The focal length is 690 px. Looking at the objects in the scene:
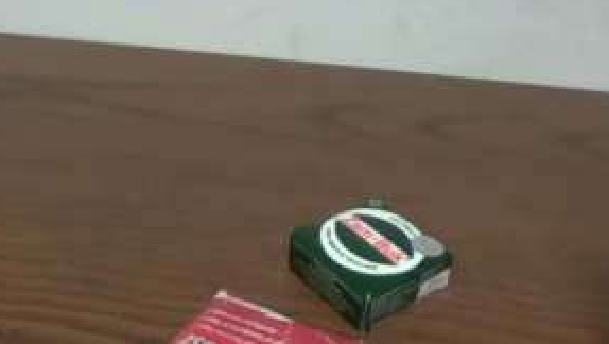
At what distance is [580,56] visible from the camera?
0.589m

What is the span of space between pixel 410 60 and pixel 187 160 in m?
0.237

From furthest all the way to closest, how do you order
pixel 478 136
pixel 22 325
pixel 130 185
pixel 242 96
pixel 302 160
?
pixel 242 96
pixel 478 136
pixel 302 160
pixel 130 185
pixel 22 325

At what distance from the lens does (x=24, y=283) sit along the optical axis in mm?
365

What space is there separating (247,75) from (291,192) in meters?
0.180

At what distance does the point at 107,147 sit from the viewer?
0.485 m

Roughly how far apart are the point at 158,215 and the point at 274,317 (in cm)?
14.7

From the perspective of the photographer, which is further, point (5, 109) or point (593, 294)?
point (5, 109)

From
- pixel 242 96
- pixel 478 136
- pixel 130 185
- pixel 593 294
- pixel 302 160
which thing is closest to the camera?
pixel 593 294

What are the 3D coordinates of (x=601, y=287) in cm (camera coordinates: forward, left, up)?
(37.7, -16.9, -6.6)

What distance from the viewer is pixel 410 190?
0.455 metres

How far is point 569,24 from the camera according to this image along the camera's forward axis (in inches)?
22.64

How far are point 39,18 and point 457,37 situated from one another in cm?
36.9

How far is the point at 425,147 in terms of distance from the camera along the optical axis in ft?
1.653

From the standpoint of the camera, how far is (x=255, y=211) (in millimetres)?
427

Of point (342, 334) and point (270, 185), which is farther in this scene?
point (270, 185)

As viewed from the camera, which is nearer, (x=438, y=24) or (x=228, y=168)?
(x=228, y=168)

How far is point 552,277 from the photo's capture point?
0.383 meters

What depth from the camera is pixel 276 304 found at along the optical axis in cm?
35.8

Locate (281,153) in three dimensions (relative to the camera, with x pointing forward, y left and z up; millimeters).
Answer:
(486, 15, 13)

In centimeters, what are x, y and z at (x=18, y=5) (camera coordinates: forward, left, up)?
(62.8, 24.9, 14.6)

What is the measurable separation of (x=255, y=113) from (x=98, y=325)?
0.238 metres

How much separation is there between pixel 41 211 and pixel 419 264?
22.5cm
